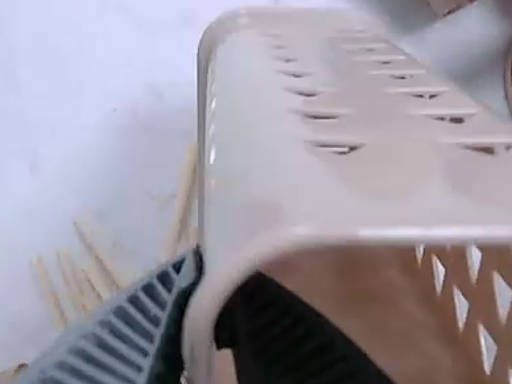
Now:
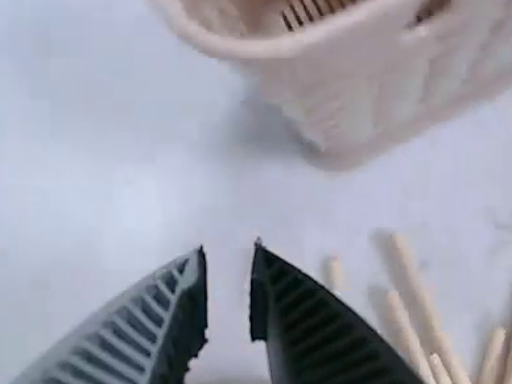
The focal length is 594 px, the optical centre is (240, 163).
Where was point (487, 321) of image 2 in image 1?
hidden
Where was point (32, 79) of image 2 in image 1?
out of view
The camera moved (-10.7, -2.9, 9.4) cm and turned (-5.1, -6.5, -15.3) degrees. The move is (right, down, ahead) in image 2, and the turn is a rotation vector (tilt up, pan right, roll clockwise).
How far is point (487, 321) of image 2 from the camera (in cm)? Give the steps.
In image 1: hidden, so can't triangulate
Depth ≈ 22.4 cm
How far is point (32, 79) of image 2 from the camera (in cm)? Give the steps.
In image 1: out of view, so can't triangulate
Depth ≈ 27.8 cm
